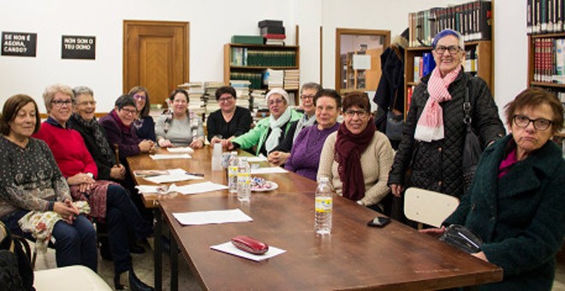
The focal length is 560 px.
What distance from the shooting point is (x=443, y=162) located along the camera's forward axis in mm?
3154

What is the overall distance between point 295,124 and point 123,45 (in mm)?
3753

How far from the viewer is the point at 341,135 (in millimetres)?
3521

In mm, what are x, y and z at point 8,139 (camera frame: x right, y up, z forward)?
(-1560, 37, 3209)

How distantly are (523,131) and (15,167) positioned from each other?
2637 millimetres

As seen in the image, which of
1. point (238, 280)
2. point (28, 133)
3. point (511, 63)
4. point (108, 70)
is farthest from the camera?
point (108, 70)

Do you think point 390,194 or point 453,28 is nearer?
point 390,194

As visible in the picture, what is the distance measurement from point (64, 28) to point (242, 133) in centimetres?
324

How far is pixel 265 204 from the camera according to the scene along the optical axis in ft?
8.80

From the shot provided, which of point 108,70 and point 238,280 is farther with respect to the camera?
point 108,70

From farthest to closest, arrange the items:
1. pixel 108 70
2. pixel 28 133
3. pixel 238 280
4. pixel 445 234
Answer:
pixel 108 70 > pixel 28 133 > pixel 445 234 > pixel 238 280

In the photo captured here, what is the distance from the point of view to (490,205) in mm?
2244

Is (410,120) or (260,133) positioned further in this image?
(260,133)

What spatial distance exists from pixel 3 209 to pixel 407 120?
2381 mm

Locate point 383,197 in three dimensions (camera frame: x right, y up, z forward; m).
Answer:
(0.63, -0.32, 3.48)

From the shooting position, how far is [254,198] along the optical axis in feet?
9.30

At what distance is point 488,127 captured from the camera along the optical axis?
309cm

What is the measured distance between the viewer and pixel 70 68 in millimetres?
7414

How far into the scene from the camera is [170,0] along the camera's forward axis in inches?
306

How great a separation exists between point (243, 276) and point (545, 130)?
1.29 meters

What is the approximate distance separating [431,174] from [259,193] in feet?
3.25

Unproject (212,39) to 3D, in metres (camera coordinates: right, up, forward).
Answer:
(-0.99, 1.50, 7.98)

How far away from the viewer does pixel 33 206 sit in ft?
10.4
